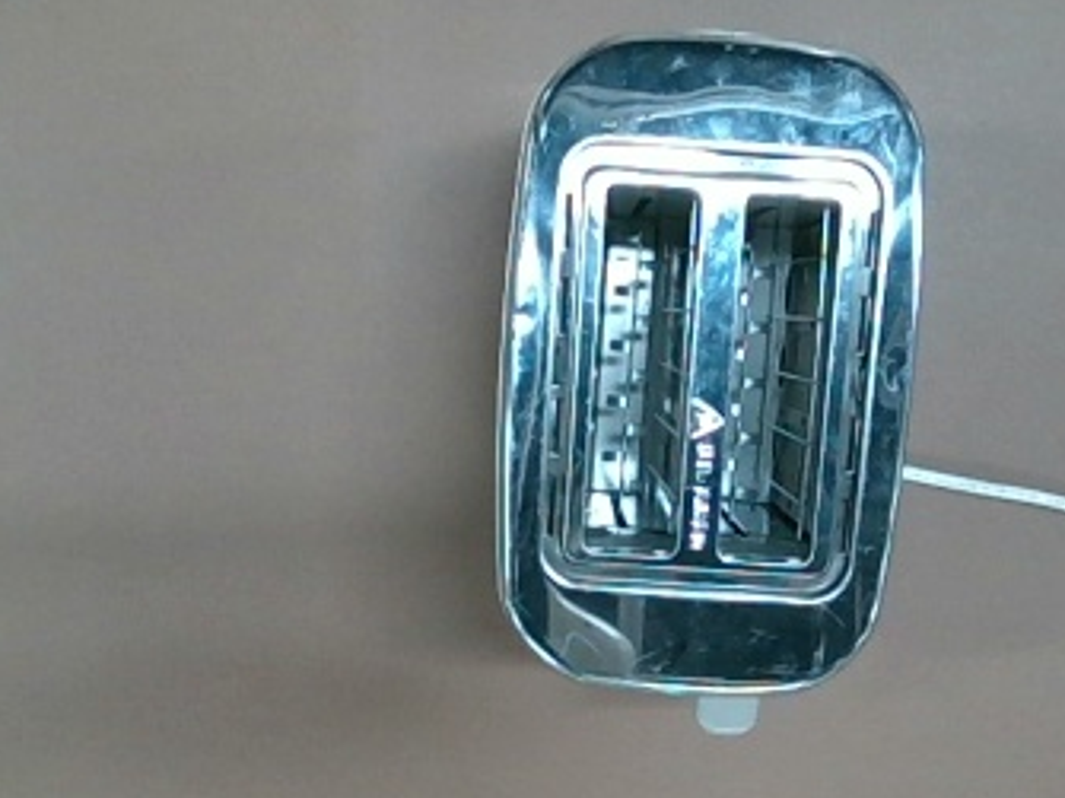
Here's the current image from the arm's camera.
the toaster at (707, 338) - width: 15.5 cm
